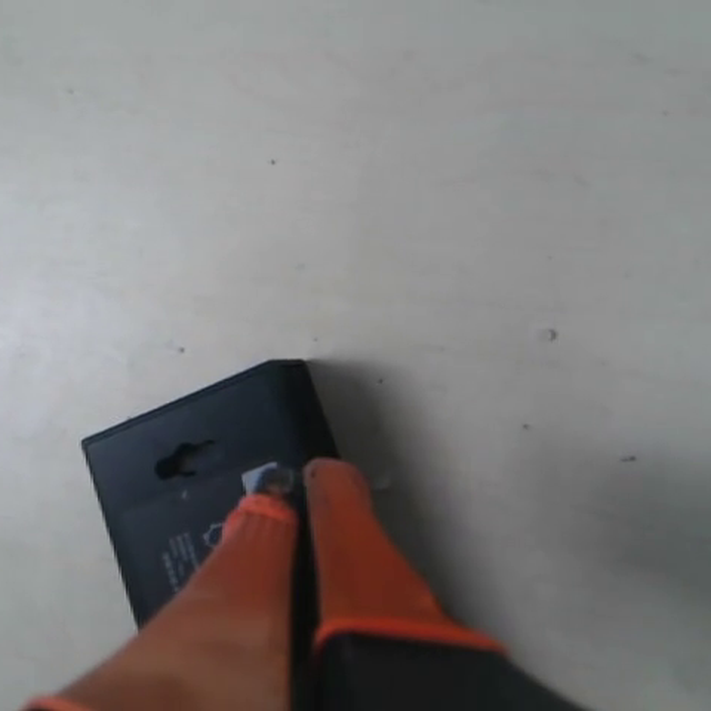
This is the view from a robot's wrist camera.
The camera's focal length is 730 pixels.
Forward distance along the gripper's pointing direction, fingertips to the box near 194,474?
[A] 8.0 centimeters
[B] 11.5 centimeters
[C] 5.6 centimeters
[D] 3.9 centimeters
[D] 3.9 centimeters
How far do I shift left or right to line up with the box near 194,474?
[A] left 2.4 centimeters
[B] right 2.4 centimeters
[A] left 2.4 centimeters
